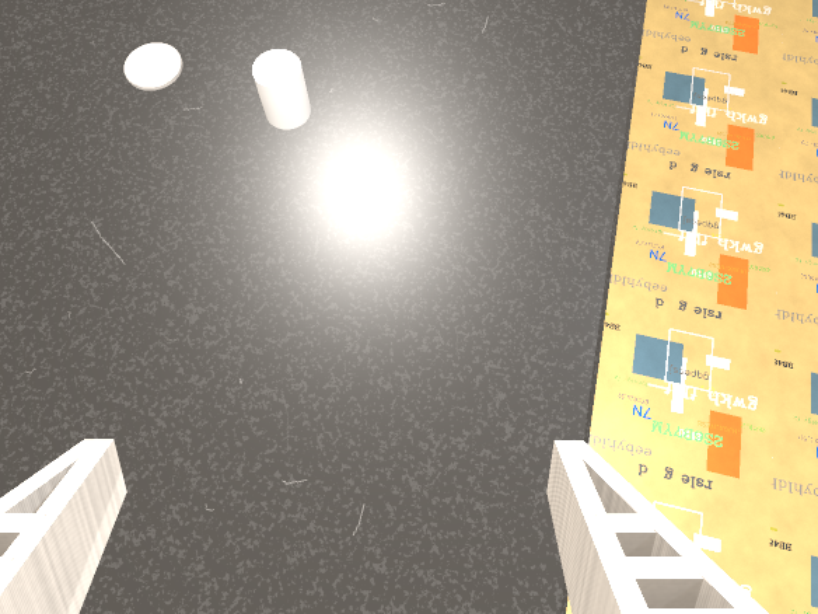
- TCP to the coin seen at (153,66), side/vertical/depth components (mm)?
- left 83 millimetres; up 30 millimetres; forward 180 millimetres
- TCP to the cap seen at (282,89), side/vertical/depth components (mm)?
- left 29 millimetres; up 29 millimetres; forward 146 millimetres
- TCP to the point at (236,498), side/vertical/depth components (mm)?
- left 37 millimetres; down 69 millimetres; forward 61 millimetres
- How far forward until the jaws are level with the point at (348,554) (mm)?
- 49 millimetres
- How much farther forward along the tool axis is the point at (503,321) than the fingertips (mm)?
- 101 millimetres
